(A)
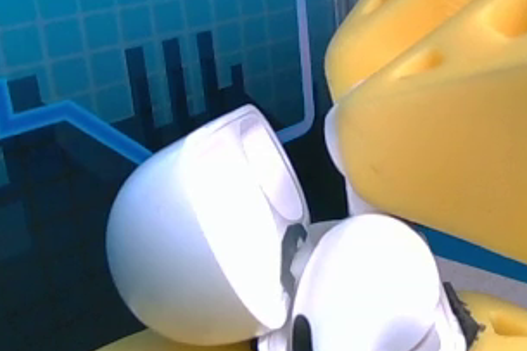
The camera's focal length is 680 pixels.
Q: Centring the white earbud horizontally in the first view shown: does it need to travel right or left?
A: left
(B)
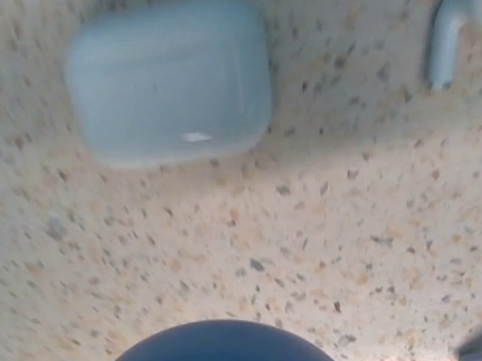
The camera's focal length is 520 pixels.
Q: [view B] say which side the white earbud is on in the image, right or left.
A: right
